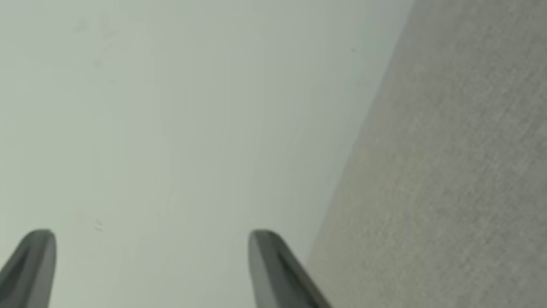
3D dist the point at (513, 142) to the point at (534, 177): 23 mm
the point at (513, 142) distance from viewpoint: 249 mm
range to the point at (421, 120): 333 mm
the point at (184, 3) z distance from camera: 573 mm
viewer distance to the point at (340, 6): 600 mm
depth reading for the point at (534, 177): 232 mm
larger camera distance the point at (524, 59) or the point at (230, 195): the point at (230, 195)
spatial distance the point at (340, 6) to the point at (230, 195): 276 mm
